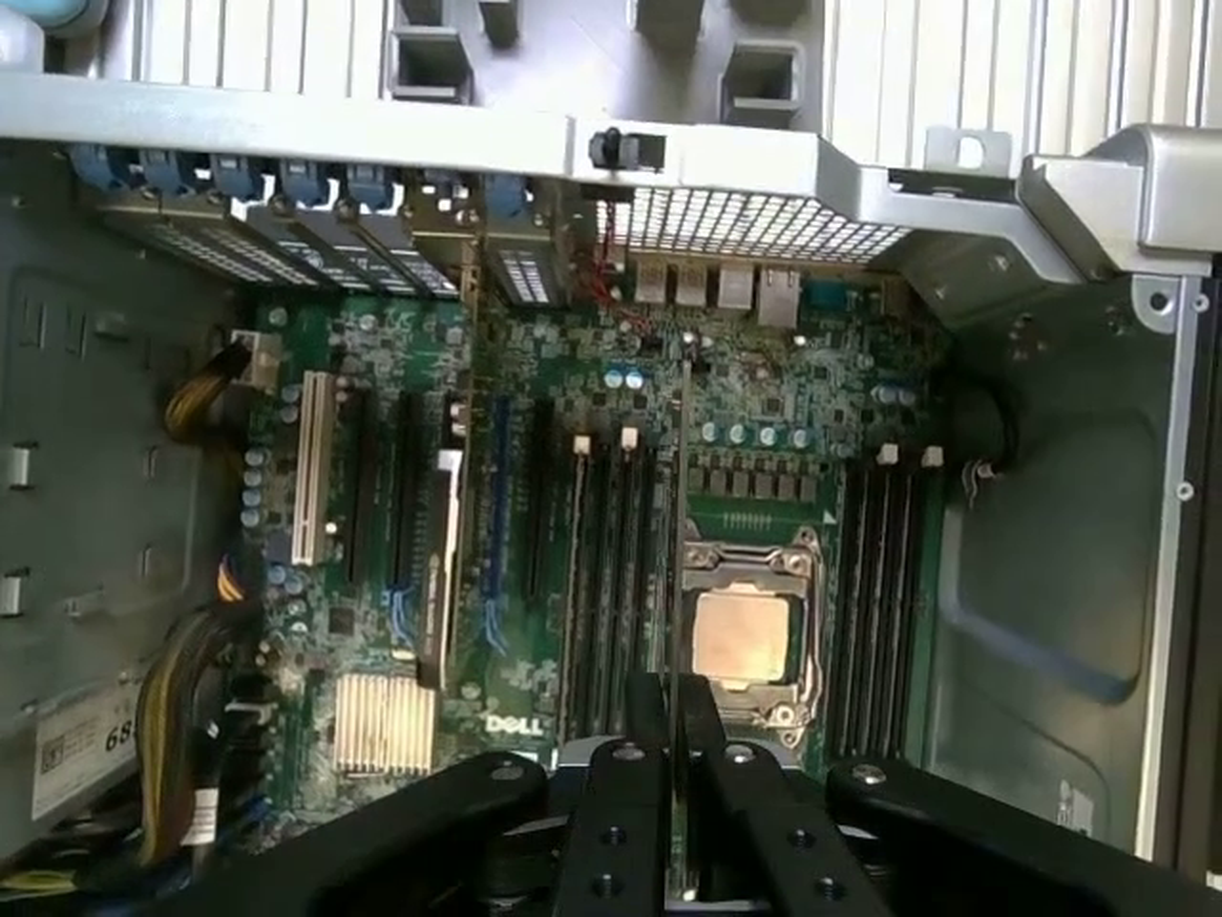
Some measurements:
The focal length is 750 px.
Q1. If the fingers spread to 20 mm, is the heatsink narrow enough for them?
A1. no

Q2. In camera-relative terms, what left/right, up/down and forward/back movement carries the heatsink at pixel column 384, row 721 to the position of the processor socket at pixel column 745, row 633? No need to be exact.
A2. right by 163 mm, up by 40 mm and forward by 2 mm

